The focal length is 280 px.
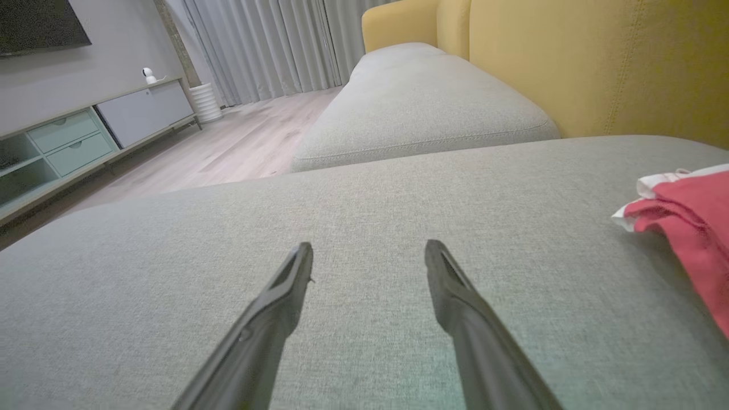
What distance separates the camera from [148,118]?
2.195 meters

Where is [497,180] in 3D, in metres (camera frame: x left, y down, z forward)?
(-0.133, -0.048, 0.282)

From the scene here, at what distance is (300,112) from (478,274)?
2.716m

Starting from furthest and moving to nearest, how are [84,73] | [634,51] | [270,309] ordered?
[84,73] > [634,51] > [270,309]

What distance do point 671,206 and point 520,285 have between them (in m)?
0.090

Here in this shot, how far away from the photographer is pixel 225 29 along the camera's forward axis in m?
3.132

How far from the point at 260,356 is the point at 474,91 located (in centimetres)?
73.7

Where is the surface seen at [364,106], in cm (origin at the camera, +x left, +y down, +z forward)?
(0.2, -30.1, 69.3)

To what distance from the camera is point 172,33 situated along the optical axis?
8.842 feet

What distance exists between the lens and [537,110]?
548mm

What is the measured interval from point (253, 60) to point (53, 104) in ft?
6.848

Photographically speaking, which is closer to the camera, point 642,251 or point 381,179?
point 642,251

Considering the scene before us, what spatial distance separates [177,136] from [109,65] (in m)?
0.750

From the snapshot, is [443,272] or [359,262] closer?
[443,272]

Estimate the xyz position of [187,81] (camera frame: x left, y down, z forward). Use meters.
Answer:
(1.857, -1.536, 2.881)

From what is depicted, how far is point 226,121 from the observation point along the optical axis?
9.541ft

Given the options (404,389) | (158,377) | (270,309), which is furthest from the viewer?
(158,377)

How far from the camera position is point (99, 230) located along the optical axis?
0.366m

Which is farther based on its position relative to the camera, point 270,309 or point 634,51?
point 634,51

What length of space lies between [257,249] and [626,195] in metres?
0.320

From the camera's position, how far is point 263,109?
10.053 feet

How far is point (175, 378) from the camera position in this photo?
0.547 feet

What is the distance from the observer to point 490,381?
0.060m
